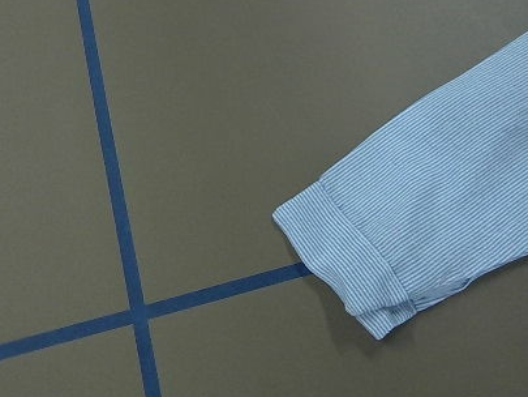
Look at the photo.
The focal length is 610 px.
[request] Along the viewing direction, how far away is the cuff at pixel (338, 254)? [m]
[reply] around 0.418 metres
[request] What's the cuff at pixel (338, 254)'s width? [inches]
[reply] around 1.6 inches
